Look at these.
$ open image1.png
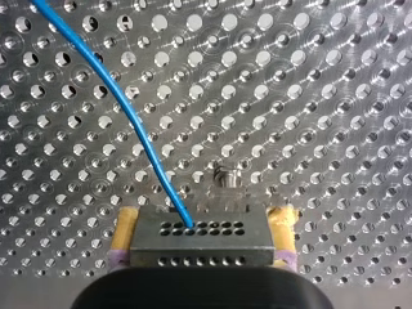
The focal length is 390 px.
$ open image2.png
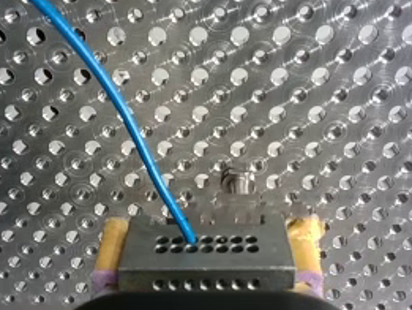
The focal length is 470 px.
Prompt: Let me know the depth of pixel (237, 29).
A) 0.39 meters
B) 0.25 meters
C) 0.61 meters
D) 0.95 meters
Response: B

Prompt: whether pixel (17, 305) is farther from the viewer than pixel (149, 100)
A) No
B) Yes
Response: B

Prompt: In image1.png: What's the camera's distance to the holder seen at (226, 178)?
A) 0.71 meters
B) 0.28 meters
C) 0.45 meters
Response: B

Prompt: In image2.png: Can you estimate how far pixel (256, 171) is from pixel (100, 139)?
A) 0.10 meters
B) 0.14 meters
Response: A

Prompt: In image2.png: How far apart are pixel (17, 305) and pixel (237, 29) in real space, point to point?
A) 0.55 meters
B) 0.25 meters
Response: B

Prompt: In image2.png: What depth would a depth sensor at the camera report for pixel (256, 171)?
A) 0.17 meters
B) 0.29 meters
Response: B

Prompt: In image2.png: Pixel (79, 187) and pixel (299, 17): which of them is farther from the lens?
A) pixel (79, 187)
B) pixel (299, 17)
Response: A

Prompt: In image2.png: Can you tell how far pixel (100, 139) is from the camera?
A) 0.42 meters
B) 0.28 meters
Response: B

